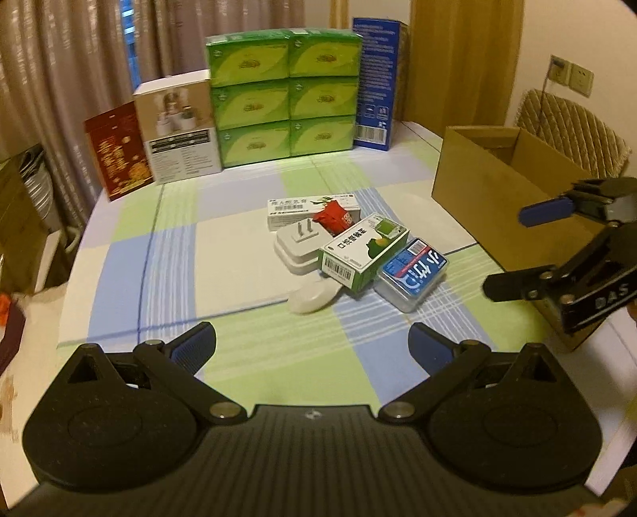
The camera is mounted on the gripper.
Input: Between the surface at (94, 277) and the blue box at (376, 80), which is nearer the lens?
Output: The surface at (94, 277), I think.
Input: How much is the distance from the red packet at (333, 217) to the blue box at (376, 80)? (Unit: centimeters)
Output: Estimated: 32.1 cm.
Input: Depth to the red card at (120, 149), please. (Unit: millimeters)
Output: Close to 405 mm.
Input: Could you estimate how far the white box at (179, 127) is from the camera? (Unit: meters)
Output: Roughly 0.428 m from the viewpoint.
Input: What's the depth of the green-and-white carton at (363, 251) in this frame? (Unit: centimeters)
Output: 31.3 cm from the camera.
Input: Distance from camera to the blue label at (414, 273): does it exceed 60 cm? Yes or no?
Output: No.
